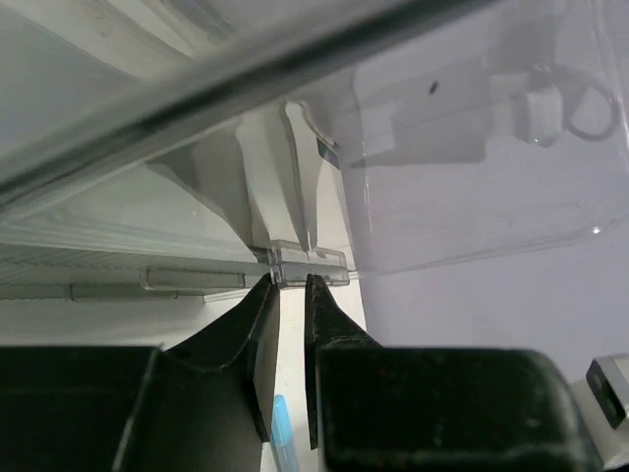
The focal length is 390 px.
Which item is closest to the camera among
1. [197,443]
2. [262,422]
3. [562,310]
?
[197,443]

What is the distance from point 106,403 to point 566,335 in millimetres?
756

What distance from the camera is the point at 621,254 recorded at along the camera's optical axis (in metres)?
0.608

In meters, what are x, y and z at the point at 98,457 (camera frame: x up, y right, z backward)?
(-0.017, -0.017, -0.031)

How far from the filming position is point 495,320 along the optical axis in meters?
0.675

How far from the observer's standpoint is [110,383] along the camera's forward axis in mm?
33

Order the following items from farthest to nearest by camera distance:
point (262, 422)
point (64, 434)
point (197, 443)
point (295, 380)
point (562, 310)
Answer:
point (562, 310) > point (295, 380) > point (262, 422) > point (197, 443) > point (64, 434)

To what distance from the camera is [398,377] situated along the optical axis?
3.3cm

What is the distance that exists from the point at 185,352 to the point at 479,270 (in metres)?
0.706

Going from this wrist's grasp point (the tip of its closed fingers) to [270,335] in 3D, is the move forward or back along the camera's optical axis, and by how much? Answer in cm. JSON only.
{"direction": "back", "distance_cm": 3.7}

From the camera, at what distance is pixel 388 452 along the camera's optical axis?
0.096ft

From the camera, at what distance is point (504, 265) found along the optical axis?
0.679 metres

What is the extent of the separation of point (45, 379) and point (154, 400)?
1.1 centimetres

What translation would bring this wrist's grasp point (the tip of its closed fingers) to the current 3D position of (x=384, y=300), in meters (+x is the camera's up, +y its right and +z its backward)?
(-0.103, 0.159, -0.615)

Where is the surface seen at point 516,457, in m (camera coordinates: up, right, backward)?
(-0.017, 0.016, -0.029)

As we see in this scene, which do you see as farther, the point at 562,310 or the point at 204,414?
the point at 562,310

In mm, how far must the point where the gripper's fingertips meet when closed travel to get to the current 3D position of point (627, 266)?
683

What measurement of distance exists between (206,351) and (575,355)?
728 mm

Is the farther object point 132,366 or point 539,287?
point 539,287

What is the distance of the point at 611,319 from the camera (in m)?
0.603

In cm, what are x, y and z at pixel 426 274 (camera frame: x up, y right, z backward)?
(-6.7, 22.7, -73.6)

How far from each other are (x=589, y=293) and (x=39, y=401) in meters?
0.764

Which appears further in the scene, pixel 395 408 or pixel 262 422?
pixel 262 422

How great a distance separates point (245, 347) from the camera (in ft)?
0.263

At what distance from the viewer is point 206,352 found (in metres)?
0.075
